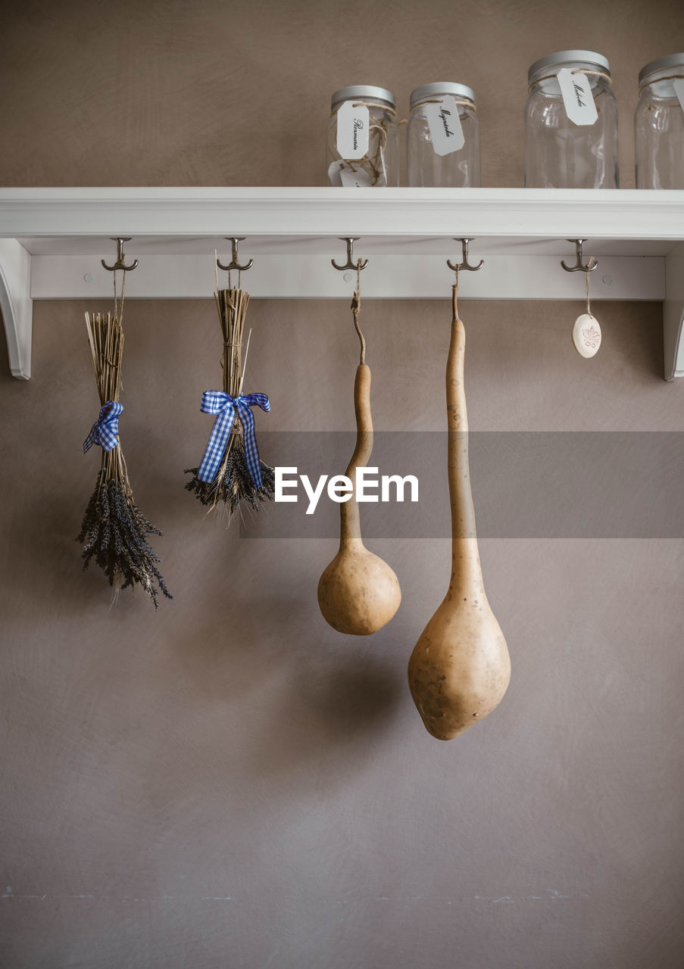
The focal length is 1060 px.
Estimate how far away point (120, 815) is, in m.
1.261
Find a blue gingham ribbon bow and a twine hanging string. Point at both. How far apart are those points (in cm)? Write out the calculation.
Blue gingham ribbon bow: pixel (224, 429), depth ~ 118.1 cm
Twine hanging string: pixel (356, 312), depth ~ 121.2 cm
Gap in the image plane ~ 20.0 cm
Depth gap = 121.2 - 118.1 = 3.1 cm
Distance = sqrt(gap in the image plane**2 + depth gap**2) = sqrt(20.0**2 + 3.1**2) = 20.2 cm
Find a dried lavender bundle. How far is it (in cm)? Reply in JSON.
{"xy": [111, 487], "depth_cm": 119.4}
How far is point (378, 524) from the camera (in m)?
1.293
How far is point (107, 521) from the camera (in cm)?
118.2
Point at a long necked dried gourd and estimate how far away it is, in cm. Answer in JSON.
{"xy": [463, 615], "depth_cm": 115.0}
